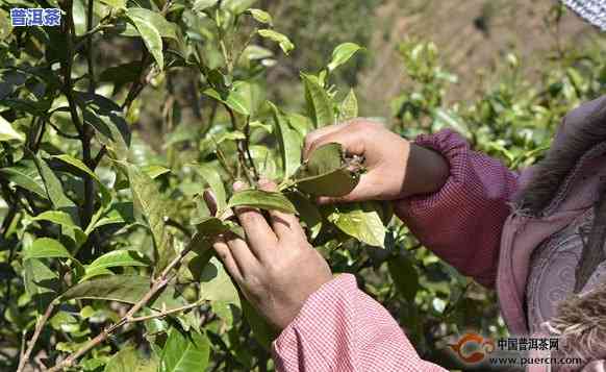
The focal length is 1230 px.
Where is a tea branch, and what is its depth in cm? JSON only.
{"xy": [130, 313], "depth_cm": 125.9}
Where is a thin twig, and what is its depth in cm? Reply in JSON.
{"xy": [241, 148], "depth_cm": 148.1}
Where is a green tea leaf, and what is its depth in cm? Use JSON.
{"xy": [124, 291], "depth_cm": 128.6}
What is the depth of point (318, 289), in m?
1.29
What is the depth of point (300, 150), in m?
1.42
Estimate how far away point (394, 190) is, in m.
1.48
